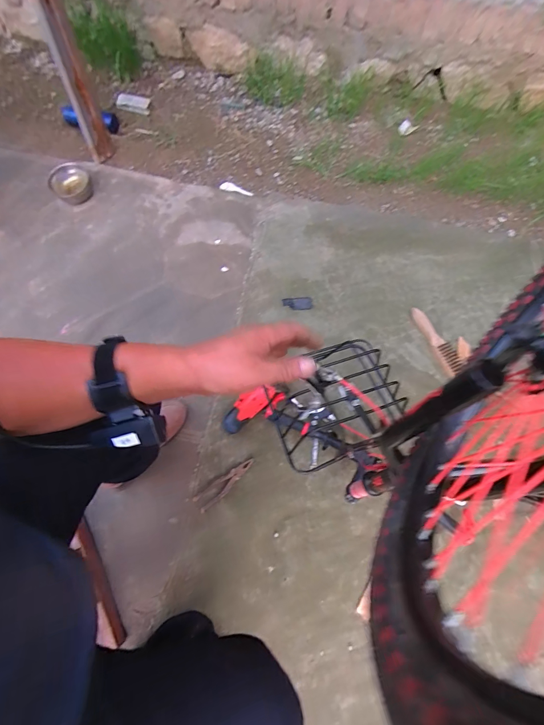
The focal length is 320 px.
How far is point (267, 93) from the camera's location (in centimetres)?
119.8

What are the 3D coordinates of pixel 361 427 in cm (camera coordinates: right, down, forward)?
(23.5, 17.1, 84.2)

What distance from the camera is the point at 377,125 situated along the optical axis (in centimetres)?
116.5

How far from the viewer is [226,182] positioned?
3.657 feet

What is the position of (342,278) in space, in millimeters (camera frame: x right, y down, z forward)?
(218, -258, 987)

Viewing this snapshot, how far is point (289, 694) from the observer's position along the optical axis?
0.386 metres

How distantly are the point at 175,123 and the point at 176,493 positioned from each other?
49.96 inches

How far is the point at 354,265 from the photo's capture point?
0.998m

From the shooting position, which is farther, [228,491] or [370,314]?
[370,314]

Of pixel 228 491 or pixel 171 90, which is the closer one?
pixel 228 491

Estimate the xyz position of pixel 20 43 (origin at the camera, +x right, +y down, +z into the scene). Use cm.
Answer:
(-125.3, -158.8, 160.3)

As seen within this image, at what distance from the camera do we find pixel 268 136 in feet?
3.831

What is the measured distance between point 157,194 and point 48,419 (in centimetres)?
103.7

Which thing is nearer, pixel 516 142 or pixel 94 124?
pixel 516 142

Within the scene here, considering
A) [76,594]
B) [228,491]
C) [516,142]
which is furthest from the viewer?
[516,142]

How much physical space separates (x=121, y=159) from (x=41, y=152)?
30.7 centimetres

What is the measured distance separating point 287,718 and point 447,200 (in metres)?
1.298

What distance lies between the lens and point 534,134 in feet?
3.582

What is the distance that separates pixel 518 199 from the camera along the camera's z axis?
1.043 m

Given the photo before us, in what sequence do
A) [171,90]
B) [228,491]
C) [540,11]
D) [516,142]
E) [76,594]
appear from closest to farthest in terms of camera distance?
[76,594], [228,491], [540,11], [516,142], [171,90]

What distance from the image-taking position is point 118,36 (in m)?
1.209

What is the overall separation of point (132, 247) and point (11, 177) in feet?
1.958

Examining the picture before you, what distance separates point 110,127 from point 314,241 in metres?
0.923
